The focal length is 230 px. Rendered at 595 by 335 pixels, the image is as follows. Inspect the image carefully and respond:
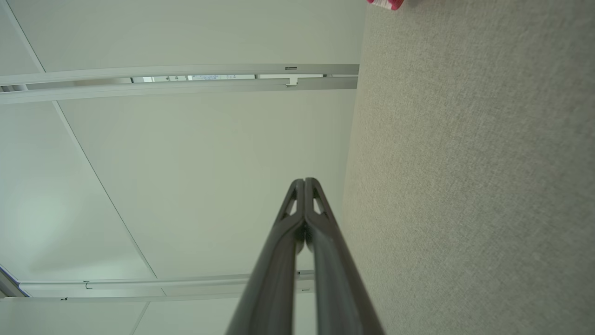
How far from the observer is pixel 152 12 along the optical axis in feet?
1.945

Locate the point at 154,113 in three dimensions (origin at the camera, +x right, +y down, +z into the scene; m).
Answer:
(-0.457, -0.169, 0.726)

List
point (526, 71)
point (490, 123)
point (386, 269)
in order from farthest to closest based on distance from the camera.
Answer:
point (386, 269) → point (490, 123) → point (526, 71)

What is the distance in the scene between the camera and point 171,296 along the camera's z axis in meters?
1.143

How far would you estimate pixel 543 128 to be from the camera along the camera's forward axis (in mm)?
115

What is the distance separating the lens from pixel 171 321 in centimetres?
104.4

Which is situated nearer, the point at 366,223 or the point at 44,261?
the point at 366,223

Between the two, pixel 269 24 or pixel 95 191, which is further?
pixel 95 191

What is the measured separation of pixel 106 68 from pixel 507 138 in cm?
90.6

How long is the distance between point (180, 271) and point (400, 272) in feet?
3.858

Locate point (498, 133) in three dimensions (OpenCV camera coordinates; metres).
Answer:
(0.127, -0.021, 0.140)

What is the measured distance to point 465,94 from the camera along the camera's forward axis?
0.531 ft

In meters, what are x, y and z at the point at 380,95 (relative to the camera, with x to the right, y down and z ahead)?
(0.112, -0.095, 0.304)

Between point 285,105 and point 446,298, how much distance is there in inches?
26.03

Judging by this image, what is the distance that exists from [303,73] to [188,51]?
341mm

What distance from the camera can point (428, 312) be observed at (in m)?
0.221

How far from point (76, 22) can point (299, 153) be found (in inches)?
29.42

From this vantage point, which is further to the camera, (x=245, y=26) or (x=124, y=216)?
(x=124, y=216)

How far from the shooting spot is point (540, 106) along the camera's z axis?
0.378 feet

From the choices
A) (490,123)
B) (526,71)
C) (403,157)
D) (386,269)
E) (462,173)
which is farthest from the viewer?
(386,269)

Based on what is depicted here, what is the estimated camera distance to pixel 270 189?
0.920 metres

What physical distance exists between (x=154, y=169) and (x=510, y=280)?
0.951m

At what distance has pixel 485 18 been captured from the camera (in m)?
0.142
